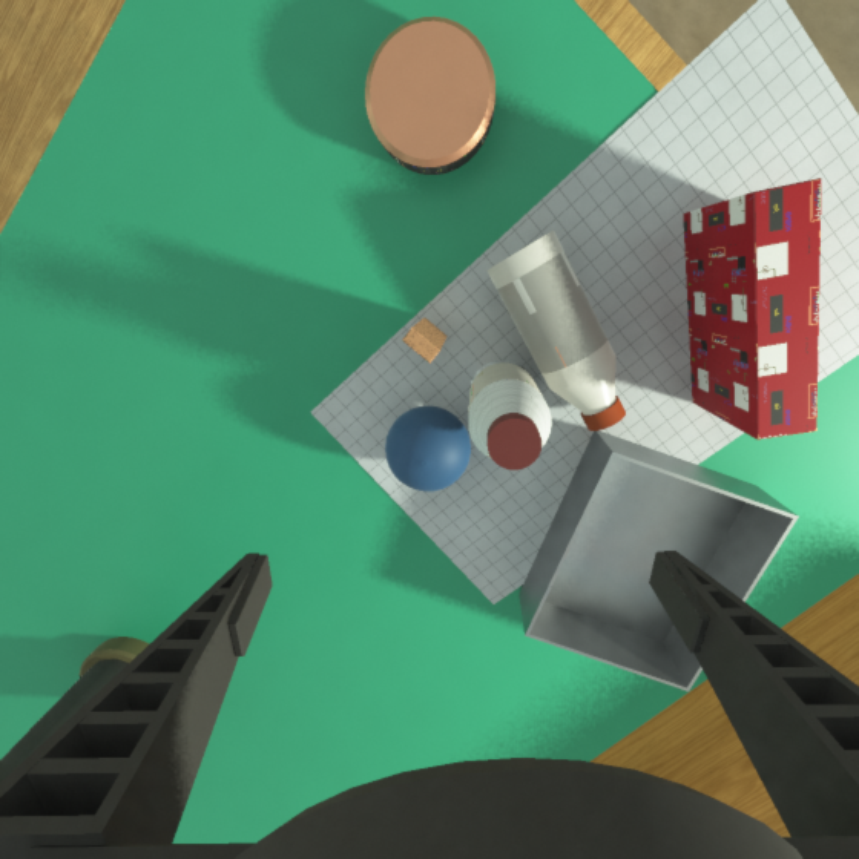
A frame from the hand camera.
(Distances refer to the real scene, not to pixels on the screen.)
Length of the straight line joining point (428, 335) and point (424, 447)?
~79 mm
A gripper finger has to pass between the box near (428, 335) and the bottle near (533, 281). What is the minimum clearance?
~50 mm
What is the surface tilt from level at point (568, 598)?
~1°
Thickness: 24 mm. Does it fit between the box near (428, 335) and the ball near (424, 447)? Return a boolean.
True
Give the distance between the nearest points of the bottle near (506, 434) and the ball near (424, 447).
~10 mm
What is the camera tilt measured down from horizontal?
~73°
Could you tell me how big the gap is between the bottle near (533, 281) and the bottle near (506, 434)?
~8 mm
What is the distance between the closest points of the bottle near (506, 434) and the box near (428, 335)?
~37 mm
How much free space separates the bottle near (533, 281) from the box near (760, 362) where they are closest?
~58 mm
